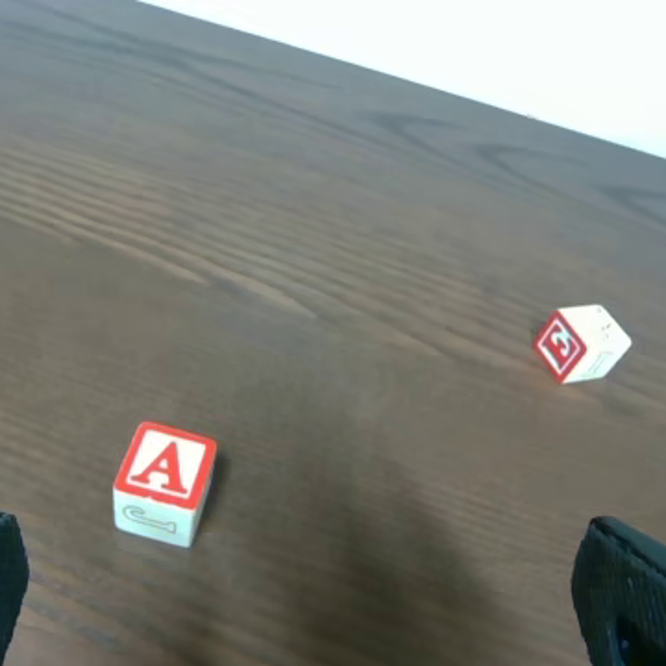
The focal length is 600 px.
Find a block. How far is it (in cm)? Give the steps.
Pixel: (165, 474)
Edge pixels: (146, 537), (177, 429)
Apparent size = sqrt((177 - 146)^2 + (537 - 429)^2) = 112 px
True size ≈ 4.1 cm
Distance = focal length * true size / apparent size = 600 * 4.1 / 112 = 22.0 cm
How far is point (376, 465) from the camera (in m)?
0.27
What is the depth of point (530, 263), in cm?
39.6
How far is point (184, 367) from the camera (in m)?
0.28
